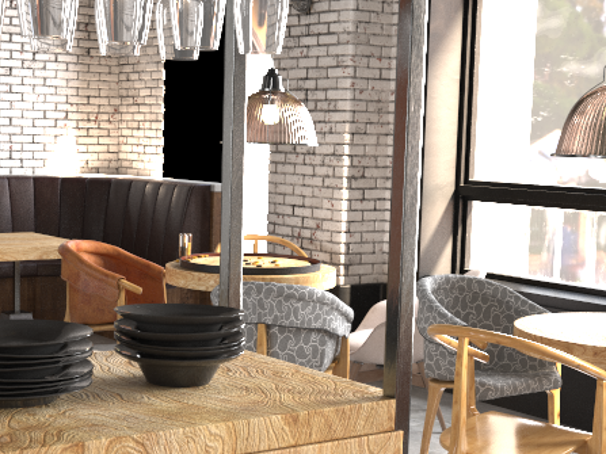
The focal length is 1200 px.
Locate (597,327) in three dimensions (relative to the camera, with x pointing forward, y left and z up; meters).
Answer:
(4.81, -1.16, -0.40)

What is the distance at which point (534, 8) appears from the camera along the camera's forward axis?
714 cm

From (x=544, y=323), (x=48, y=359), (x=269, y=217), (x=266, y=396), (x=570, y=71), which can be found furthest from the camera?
(x=269, y=217)

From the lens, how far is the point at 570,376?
6537 millimetres

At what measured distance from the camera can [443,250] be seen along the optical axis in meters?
7.53

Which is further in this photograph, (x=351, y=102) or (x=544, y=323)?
(x=351, y=102)

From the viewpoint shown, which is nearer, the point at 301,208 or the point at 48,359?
the point at 48,359

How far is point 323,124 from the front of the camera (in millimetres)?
7690

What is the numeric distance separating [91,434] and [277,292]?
10.3ft

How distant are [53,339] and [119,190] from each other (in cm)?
742

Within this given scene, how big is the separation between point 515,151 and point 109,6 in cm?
549

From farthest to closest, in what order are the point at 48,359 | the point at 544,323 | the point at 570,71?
1. the point at 570,71
2. the point at 544,323
3. the point at 48,359

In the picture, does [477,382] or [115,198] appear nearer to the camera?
[477,382]

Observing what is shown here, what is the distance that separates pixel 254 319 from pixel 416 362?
152 centimetres

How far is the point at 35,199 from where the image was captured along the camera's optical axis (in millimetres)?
9580

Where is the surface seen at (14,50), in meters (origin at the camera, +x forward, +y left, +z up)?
(9.94, 2.40, 1.46)

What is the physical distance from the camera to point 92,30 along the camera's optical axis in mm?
10356

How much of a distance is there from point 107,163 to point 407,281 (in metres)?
8.52

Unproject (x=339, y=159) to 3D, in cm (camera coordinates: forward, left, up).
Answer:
(757, -23, 42)

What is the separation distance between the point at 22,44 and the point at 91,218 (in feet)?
5.37

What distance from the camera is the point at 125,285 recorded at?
6318 mm

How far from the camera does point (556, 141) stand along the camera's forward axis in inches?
277

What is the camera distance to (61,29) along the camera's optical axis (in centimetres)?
195
